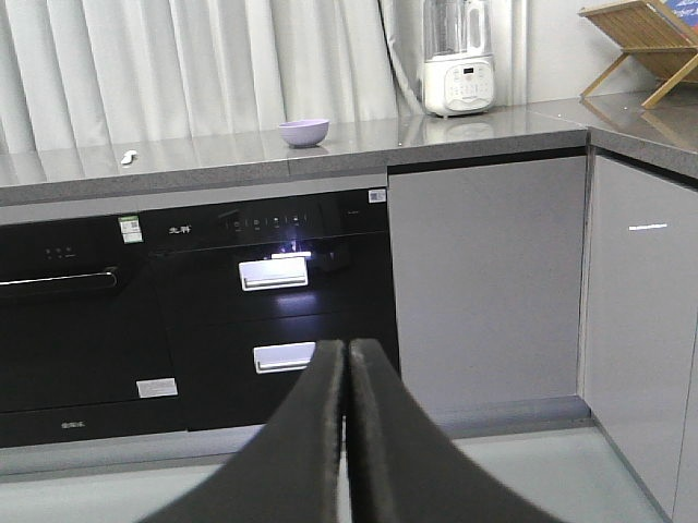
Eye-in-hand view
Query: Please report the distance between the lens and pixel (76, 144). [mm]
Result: I'd estimate 1856 mm.
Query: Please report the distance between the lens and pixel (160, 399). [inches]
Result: Maybe 57.8 in.
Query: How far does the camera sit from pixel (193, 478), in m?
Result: 1.525 m from the camera.
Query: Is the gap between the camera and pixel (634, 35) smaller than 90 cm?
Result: no
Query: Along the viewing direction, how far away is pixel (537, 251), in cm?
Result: I'd say 132.2 cm.
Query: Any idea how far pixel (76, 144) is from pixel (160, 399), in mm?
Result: I'd say 947 mm.
